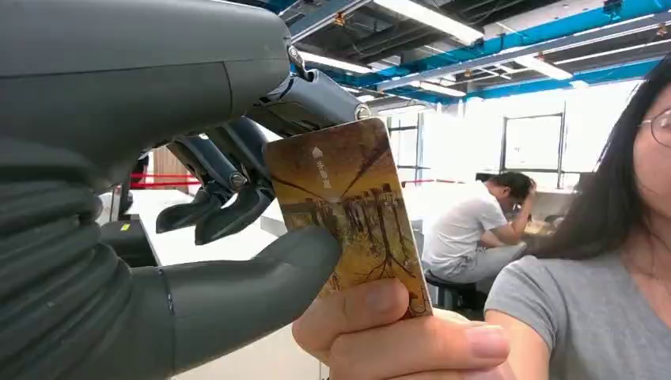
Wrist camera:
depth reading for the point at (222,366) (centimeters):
39.4
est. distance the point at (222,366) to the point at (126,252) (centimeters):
42.3
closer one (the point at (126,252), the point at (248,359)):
point at (248,359)
